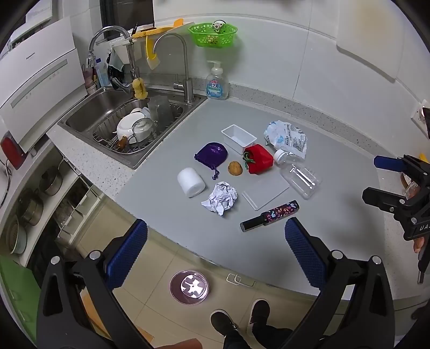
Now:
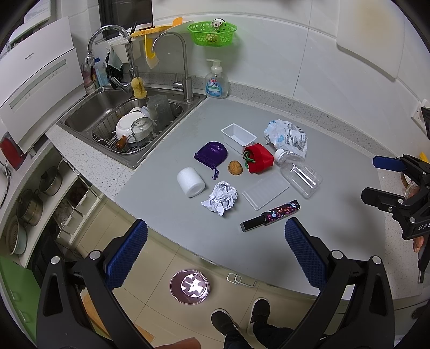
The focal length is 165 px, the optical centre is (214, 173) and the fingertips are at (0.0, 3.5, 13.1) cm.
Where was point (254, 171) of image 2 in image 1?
[254, 172]
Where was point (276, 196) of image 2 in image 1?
[275, 196]
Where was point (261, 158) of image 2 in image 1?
[260, 159]
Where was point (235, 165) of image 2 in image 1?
[235, 165]
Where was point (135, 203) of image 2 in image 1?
[135, 203]
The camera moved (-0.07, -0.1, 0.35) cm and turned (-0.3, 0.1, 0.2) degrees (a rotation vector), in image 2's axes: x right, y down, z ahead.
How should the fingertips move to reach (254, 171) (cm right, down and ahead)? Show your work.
In image 1: (254, 172)
Lens distortion: small
Corrected for the turn = (254, 172) rotated by (0.3, -0.1, -0.2) degrees = (254, 171)
Disparity in x = 254 - 254 = 0 px, too small to triangulate
Estimated depth: about 36.5 cm
Right of the camera: about 9.0 cm
Down from the camera: about -0.5 cm
From the fingertips = (right, down, depth) - fingertips = (9.0, -0.5, 36.5) - (0.0, 3.5, 13.1) = (9.0, -4.0, 23.4) cm
Between the fingers? no
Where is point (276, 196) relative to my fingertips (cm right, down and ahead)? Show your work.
In image 1: (275, 196)
Lens distortion: small
Corrected for the turn = (275, 196) rotated by (0.3, -0.1, -0.2) degrees = (275, 195)
Disparity in x = 275 - 276 = -1 px, too small to triangulate
Estimated depth: about 33.4 cm
Right of the camera: about 13.3 cm
Down from the camera: about 4.9 cm
From the fingertips = (right, down, depth) - fingertips = (13.3, 4.9, 33.4) - (0.0, 3.5, 13.1) = (13.3, 1.4, 20.3) cm
Between the fingers? no
